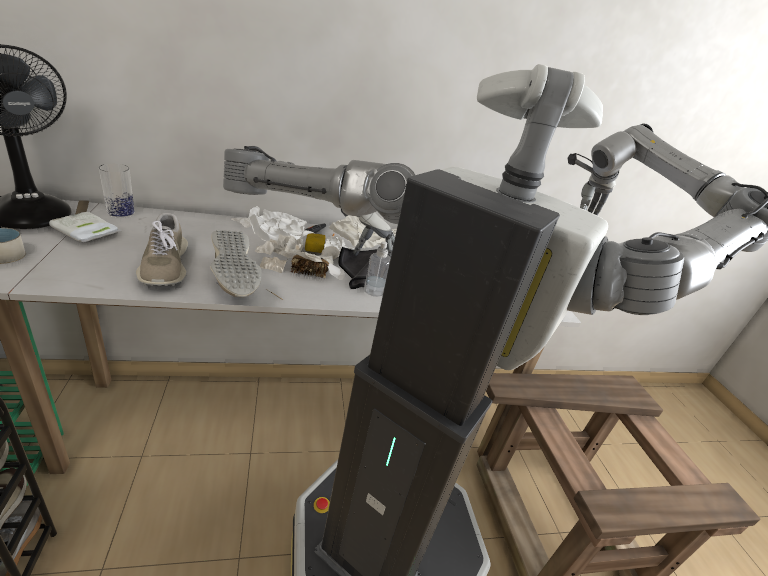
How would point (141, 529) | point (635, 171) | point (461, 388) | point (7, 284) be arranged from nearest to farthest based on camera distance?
point (461, 388)
point (7, 284)
point (141, 529)
point (635, 171)

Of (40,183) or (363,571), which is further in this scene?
(40,183)

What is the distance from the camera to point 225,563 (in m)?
1.29

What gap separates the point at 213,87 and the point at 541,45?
1.04m

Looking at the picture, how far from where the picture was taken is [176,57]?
1239mm

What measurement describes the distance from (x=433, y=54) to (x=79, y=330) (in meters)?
1.65

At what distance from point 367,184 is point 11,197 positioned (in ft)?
3.58

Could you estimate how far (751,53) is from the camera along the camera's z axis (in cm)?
150.6

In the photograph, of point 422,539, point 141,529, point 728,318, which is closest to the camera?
point 422,539

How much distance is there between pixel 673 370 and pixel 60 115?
117.27 inches

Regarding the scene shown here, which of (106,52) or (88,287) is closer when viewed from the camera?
(88,287)

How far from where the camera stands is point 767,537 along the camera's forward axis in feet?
5.61

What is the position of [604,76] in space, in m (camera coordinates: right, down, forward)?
(0.754, -0.724, 1.467)

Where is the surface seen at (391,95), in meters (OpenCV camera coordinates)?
(0.024, -0.624, 1.389)

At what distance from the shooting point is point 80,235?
3.898 ft

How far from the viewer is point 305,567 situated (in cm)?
108.6

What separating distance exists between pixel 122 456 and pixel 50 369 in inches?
21.76

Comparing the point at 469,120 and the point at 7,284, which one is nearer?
the point at 7,284

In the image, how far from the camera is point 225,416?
1734 mm

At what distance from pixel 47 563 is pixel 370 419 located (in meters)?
1.14

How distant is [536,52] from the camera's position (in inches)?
54.70

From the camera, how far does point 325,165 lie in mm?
1478

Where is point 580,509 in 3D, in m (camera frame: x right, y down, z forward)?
(0.515, 0.581, 1.124)
